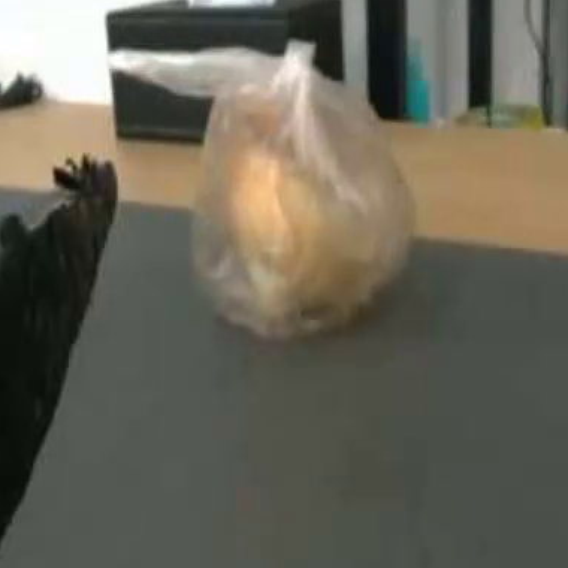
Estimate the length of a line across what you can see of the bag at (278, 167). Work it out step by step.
Actual span ≈ 10.0 cm
Opposite edges: (192, 203), (381, 126)
Apparent span = sqrt((381 - 192)^2 + (203 - 126)^2) = 204 px
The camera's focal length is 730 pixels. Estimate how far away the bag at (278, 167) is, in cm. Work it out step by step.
Distance = focal length * actual span / apparent span = 730 * 10.0 / 204 = 35.8 cm
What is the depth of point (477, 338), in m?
0.373
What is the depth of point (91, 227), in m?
0.118
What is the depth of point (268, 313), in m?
0.362
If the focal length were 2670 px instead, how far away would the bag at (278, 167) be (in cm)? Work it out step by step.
Distance = focal length * actual span / apparent span = 2670 * 10.0 / 204 = 130.9 cm
